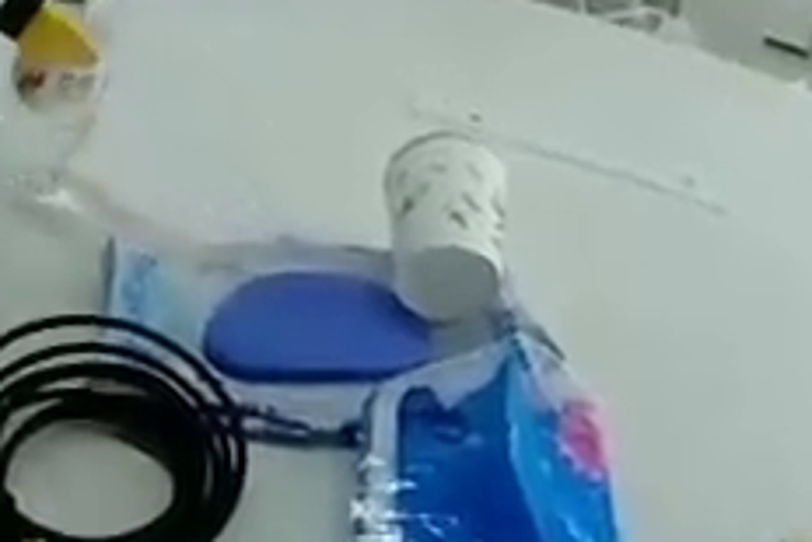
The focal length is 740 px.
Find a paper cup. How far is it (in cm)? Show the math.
Position in the image: (442, 183)
Edges: (446, 134), (446, 319)
Apparent size = 319 - 134 = 185 px
True size ≈ 9.9 cm
Depth = focal length · true size / apparent size = 740 · 9.9 / 185 = 39.6 cm
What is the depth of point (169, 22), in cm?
77.1
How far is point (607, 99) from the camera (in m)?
0.774
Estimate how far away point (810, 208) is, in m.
0.628
